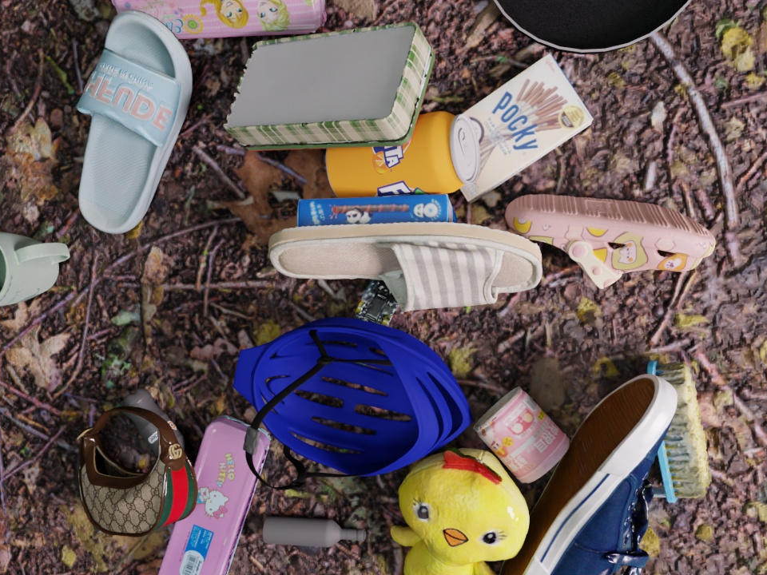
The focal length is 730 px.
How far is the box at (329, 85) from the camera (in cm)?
72.7
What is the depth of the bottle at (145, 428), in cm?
84.0
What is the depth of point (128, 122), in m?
0.762
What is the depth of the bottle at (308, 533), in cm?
81.5
